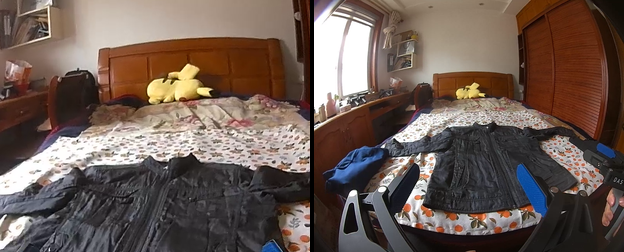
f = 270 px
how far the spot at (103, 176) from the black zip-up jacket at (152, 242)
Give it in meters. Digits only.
0.37
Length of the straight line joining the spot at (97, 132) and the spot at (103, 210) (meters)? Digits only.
0.94
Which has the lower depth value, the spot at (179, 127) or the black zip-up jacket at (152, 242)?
black zip-up jacket at (152, 242)
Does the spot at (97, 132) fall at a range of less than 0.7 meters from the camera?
Nope
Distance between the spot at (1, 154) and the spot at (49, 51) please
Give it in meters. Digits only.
1.18
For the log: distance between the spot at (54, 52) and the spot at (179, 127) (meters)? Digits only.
1.54
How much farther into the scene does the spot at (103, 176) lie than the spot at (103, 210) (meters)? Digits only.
0.18
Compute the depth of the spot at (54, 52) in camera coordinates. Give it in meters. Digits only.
2.35
